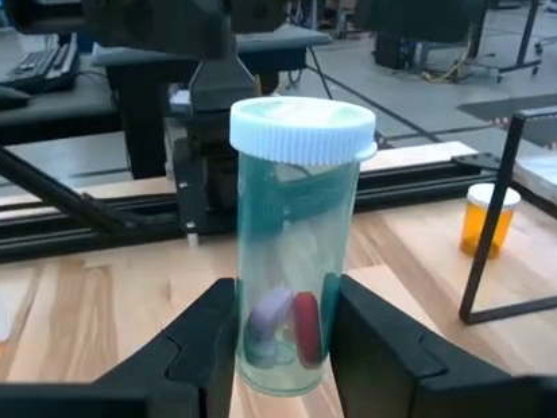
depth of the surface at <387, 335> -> ~7.5 centimeters
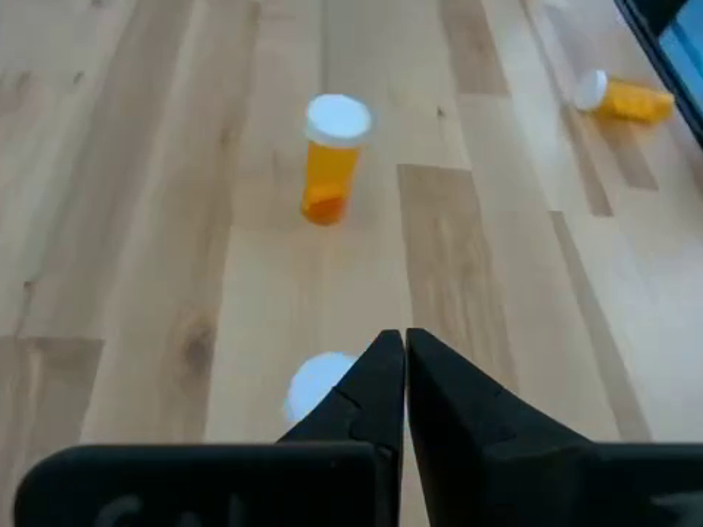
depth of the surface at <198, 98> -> ~27.8 centimeters
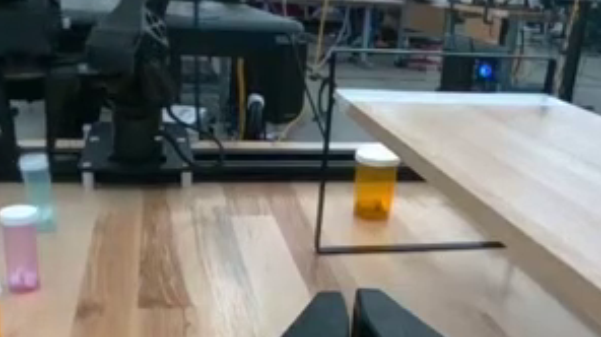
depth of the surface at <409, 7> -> ~395.0 centimeters
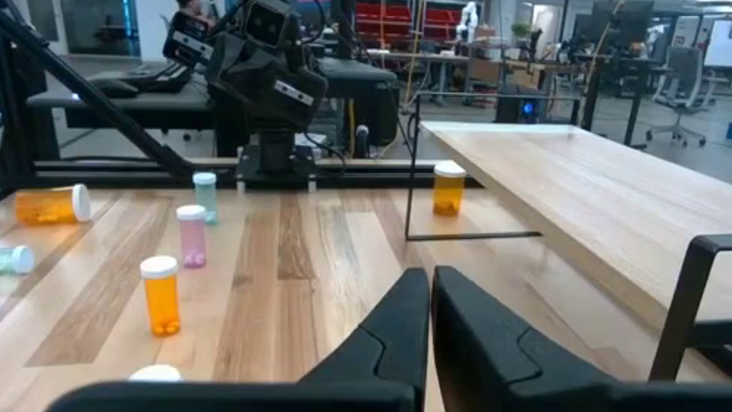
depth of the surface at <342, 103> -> ~122.6 centimeters
